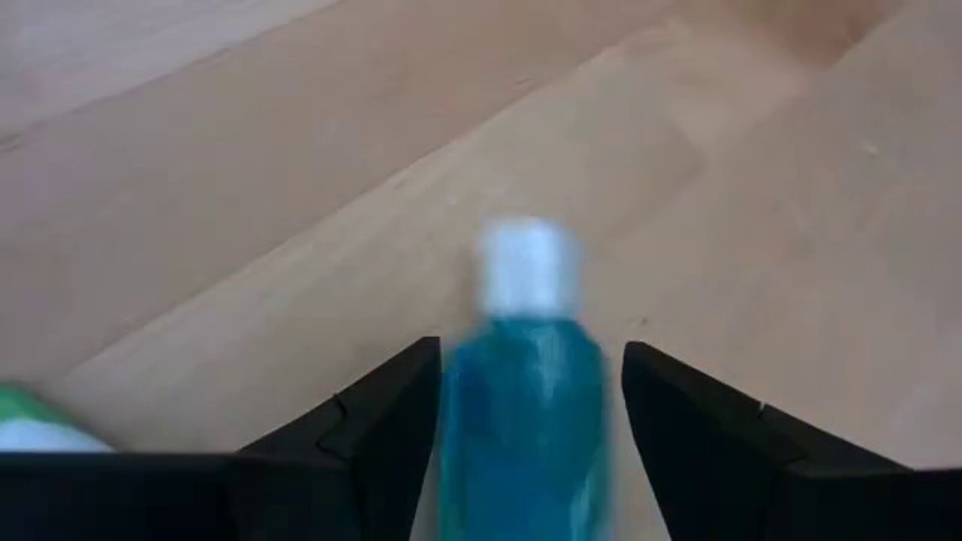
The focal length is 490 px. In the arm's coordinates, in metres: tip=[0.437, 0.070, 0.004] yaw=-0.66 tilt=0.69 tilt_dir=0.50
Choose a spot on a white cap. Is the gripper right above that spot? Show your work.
White cap: pixel (528, 271)
Where the gripper would land: (530, 360)
Offset right in the picture ≈ 0.000 m
Offset up in the picture ≈ 0.020 m
Picture right, in the arm's axes = (cos(yaw), sin(yaw)) = (cos(-0.66), sin(-0.66)) = (0.790, -0.613)
Picture up, in the arm's axes = (-sin(yaw), cos(yaw)) = (0.613, 0.790)
Move = offset right · picture right + offset up · picture up = 0.000 · (0.790, -0.613) + 0.020 · (0.613, 0.790) = (0.012, 0.016) m
Goal = tip + move = (0.437, 0.070) + (0.012, 0.016) = (0.449, 0.086) m
Length of the move = √(0.012² + 0.016²) = 0.02000 m
Lined up (within 0.02 m)? 0.02000 ≥ 0.02, so no
